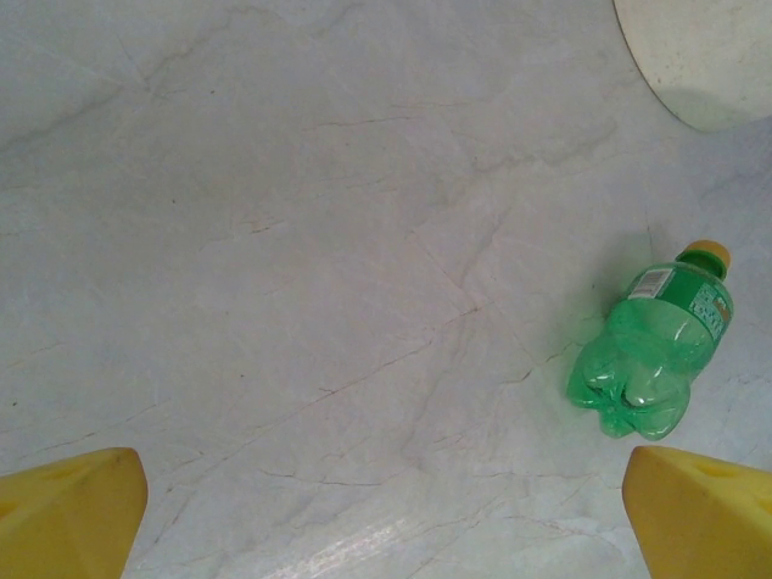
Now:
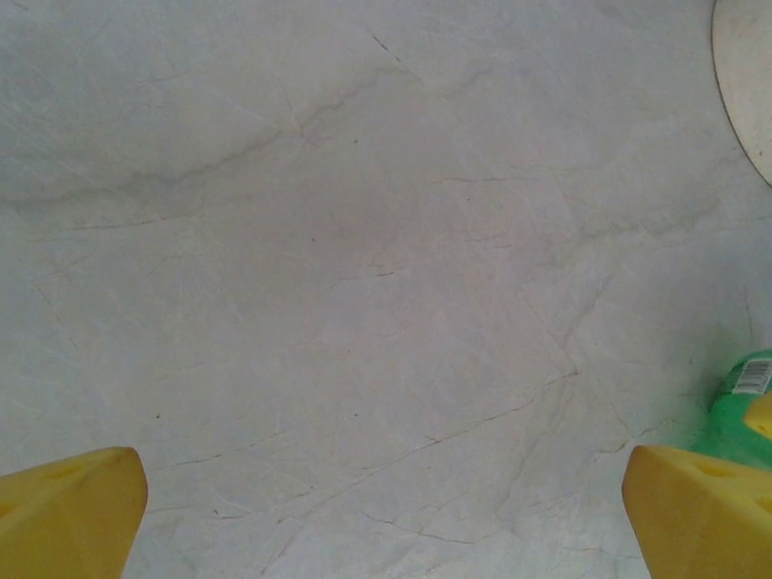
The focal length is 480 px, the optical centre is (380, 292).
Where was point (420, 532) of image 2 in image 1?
[323, 480]
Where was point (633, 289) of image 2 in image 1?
[532, 221]
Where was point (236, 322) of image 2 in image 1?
[95, 296]
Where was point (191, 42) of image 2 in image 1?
out of view
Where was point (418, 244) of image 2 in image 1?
[294, 195]
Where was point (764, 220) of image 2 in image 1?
[662, 141]
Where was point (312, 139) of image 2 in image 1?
[160, 93]
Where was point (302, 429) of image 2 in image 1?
[183, 397]
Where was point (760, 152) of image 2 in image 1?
[654, 73]
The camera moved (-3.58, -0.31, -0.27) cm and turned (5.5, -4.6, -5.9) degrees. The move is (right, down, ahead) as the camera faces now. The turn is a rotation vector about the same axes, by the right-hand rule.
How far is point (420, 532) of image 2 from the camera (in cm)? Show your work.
Match in image 1: (323, 480)
Lens distortion: small
Corrected for the turn = (323, 480) rotated by (-5.5, 4.6, 5.9) degrees = (338, 528)
Parallax in x = 338 − 420 = -82 px
Pixels from centre = 338 − 380 = -42 px
Depth = (focal length × move right − pixels from centre × move ahead) / parallax = (480 × (-3.58) − (-42) × (-0.27)) / (-82) = (-1718.4 − 11.34) / (-82) = -1729.74 / (-82) = 21.1 cm
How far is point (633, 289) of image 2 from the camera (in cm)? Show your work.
Match in image 1: (532, 221)
Lens distortion: small
Corrected for the turn = (532, 221) rotated by (-5.5, 4.6, 5.9) degrees = (578, 284)
Parallax in x = 578 − 633 = -55 px
Pixels from centre = 578 − 380 = 198 px
Depth = (focal length × move right − pixels from centre × move ahead) / parallax = (480 × (-3.58) − 198 × (-0.27)) / (-55) = (-1718.4 − (-53.46)) / (-55) = -1664.94 / (-55) = 30.3 cm
